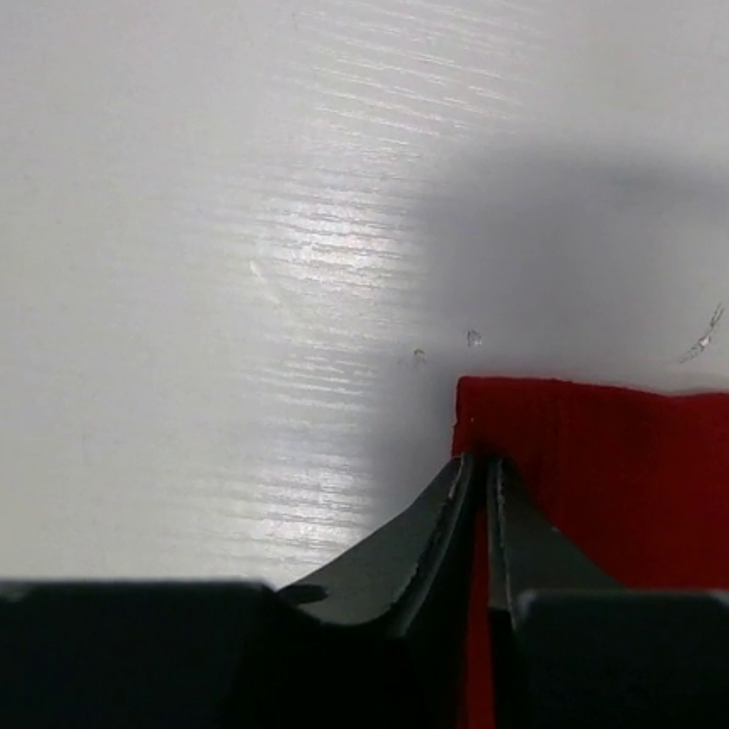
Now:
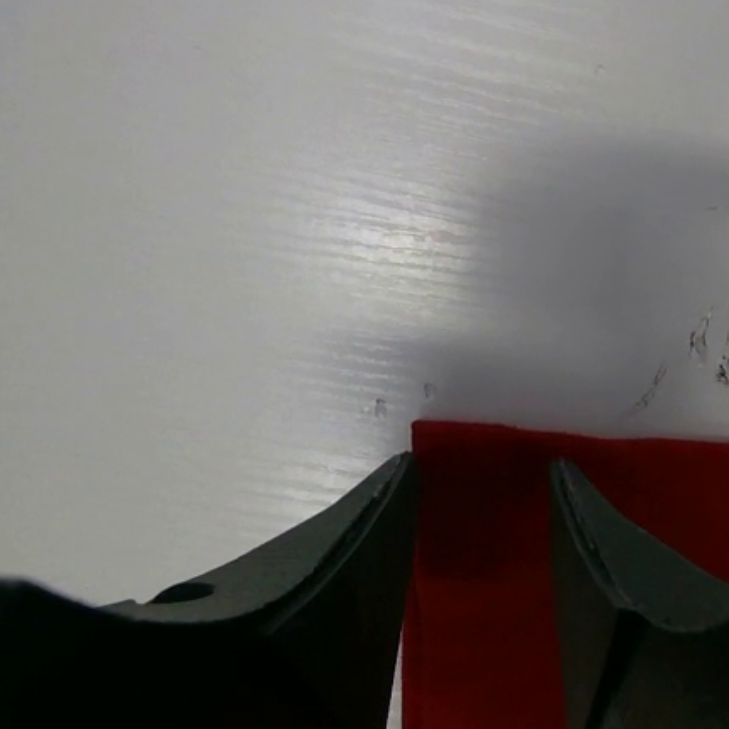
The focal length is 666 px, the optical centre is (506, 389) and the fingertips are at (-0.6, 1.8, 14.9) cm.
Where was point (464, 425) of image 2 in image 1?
[516, 380]
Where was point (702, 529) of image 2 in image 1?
out of view
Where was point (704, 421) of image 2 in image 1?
out of view
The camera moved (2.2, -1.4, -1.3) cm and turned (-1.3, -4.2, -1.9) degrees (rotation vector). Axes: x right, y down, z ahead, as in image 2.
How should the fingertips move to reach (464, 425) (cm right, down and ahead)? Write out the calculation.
Same point in image 1: (516, 380)
Lens distortion: small
With the camera's turn undone = (516, 380) rotated by (1.3, 4.2, 1.9) degrees = (566, 366)
Parallax in x = 566 - 464 = 102 px
Pixels from centre = 566 - 506 = 60 px
Depth = (focal length · move right - pixels from centre · move ahead) / parallax = (666 · 2.2 - 60 · (-1.3)) / 102 = (1465.2 - (-78)) / 102 = 1543.2 / 102 = 15.1 cm
Right of the camera = (x - centre x) · depth / focal length = (464 - 506) · 15.1 / 666 = -1.0 cm
Down from the camera = (y - centre y) · depth / focal length = (425 - 389) · 15.1 / 666 = 0.8 cm
Offset = (right, down, depth) - fingertips = (-1.0, 0.8, 15.1) - (-0.6, 1.8, 14.9) = (-0.4, -1.0, 0.2) cm
Between the fingers? maybe
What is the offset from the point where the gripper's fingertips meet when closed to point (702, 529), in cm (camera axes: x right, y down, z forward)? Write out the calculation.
Same point in image 1: out of view, so can't triangulate
Depth by eye ≈ 16.2 cm
Right of the camera = (x - centre x) · depth / focal length = (702 - 506) · 16.2 / 666 = 4.8 cm
Down from the camera = (y - centre y) · depth / focal length = (529 - 389) · 16.2 / 666 = 3.4 cm
Offset = (right, down, depth) - fingertips = (4.8, 3.4, 16.2) - (-0.6, 1.8, 14.9) = (5.4, 1.6, 1.3) cm
Between the fingers? no
